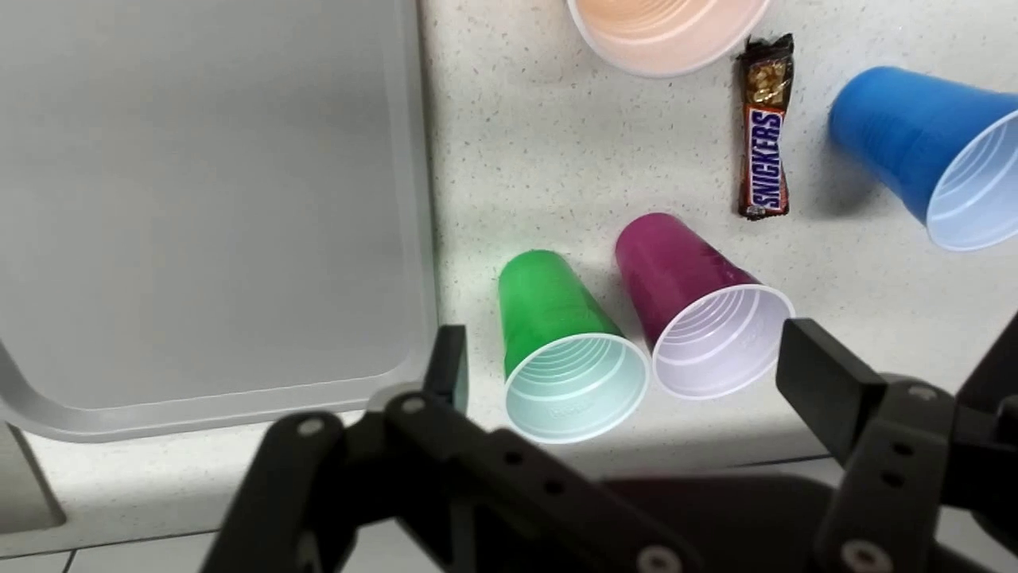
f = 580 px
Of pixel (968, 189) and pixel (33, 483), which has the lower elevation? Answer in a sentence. Of pixel (968, 189) and pixel (33, 483), pixel (33, 483) is lower.
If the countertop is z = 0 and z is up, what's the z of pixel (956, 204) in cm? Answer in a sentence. Measured up from the countertop, pixel (956, 204) is at 8.5 cm.
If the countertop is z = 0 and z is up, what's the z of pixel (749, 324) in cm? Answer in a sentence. Pixel (749, 324) is 8.9 cm above the countertop.
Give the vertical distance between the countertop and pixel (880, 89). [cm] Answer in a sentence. Pixel (880, 89) is 2.9 cm above the countertop.
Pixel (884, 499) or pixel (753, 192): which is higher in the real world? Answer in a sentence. Of pixel (884, 499) and pixel (753, 192), pixel (884, 499) is higher.
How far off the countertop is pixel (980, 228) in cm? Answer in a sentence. Measured up from the countertop, pixel (980, 228) is at 10.3 cm.
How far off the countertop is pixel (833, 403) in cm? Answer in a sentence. Pixel (833, 403) is 27.6 cm above the countertop.
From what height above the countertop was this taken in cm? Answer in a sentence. The camera is 35.2 cm above the countertop.
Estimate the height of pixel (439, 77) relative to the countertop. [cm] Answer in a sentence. Relative to the countertop, the height of pixel (439, 77) is 0.0 cm.
